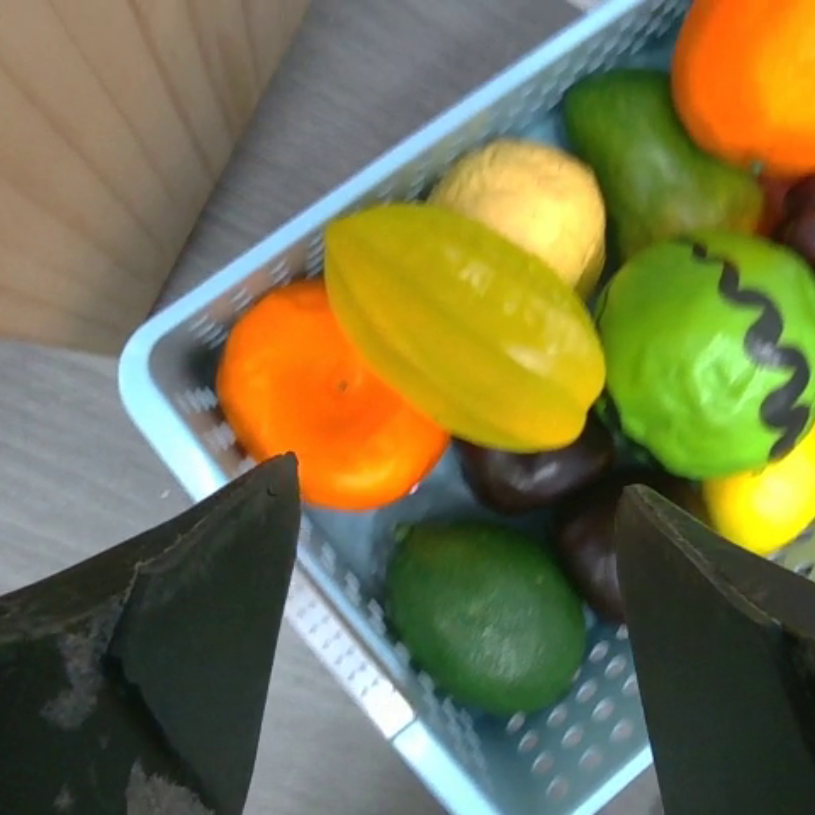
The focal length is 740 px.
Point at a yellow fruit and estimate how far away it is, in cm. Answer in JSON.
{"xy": [515, 185], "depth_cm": 24.5}
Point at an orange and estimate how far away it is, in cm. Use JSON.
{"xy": [795, 68], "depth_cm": 21.9}
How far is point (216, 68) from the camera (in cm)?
22.1
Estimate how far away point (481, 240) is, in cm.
21.7
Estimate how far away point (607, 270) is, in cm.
28.8
